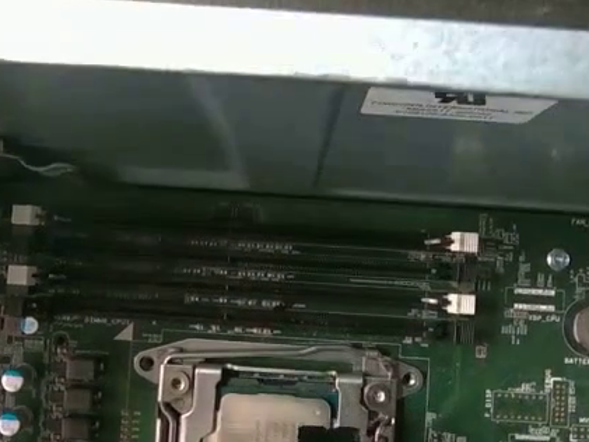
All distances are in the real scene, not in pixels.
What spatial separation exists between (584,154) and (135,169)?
13.3cm

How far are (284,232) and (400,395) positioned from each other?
71 mm

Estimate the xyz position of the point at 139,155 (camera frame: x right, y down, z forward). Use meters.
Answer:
(-0.047, -0.019, 0.167)

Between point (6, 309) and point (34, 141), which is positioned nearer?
point (34, 141)

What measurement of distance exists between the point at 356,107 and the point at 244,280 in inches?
4.31

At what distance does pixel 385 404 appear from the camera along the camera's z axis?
0.190 meters

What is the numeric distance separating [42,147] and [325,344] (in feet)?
0.369

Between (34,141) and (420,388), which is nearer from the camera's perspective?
(34,141)

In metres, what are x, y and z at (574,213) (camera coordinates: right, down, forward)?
(0.100, -0.003, 0.198)

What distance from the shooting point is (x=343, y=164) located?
0.149 meters

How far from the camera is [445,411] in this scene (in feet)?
0.643

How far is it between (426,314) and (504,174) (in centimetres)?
6.6

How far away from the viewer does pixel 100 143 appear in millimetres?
155

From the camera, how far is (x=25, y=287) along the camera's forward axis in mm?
182

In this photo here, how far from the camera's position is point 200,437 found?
7.41 inches

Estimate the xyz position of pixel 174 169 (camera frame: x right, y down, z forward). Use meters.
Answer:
(-0.039, -0.016, 0.180)

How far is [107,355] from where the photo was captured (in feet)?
0.645

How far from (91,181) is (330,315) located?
0.099m

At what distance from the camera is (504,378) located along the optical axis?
197 mm

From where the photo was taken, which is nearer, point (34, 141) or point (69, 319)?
point (34, 141)

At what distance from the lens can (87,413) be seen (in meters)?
0.193
